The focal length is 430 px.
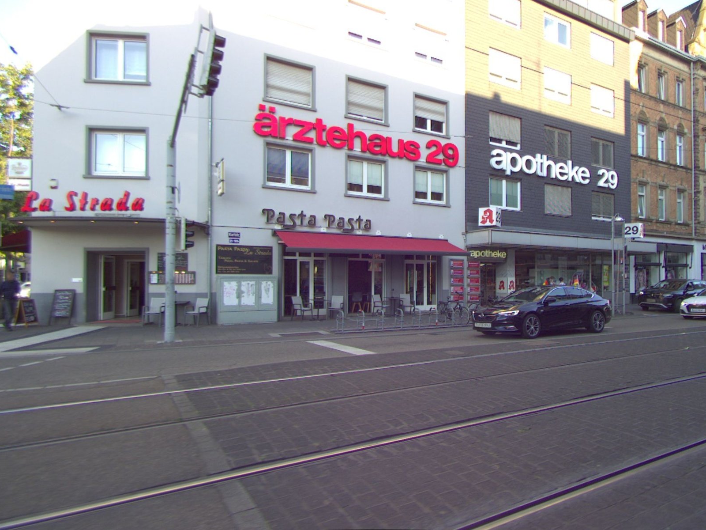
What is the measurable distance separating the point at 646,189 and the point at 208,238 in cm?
2692

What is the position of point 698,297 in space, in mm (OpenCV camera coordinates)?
(14273, 1282, 17017)

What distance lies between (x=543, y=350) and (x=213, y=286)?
1112 cm

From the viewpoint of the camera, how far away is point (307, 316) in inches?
643

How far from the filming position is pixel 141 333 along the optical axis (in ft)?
41.0

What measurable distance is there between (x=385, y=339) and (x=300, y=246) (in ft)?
17.6

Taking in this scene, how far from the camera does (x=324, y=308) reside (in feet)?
56.7

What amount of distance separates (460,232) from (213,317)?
37.8 ft

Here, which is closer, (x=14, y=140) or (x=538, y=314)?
(x=538, y=314)

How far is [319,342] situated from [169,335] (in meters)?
3.95

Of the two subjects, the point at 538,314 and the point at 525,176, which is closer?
the point at 538,314

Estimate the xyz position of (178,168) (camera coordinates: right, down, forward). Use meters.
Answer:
(-5.87, -3.13, 15.17)

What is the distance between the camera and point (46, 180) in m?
15.0

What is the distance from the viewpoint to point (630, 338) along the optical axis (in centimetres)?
995

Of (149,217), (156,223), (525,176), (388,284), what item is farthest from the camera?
(525,176)

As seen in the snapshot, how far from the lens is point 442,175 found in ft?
66.0

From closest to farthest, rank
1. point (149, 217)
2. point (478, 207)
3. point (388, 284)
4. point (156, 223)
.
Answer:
point (149, 217) < point (156, 223) < point (388, 284) < point (478, 207)

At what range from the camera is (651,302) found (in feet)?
69.5

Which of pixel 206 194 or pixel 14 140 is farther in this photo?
pixel 14 140

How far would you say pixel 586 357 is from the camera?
763cm

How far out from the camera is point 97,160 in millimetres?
15665

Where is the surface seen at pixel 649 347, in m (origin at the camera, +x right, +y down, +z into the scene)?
(6.19, 1.65, 8.66)

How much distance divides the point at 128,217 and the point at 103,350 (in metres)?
4.65
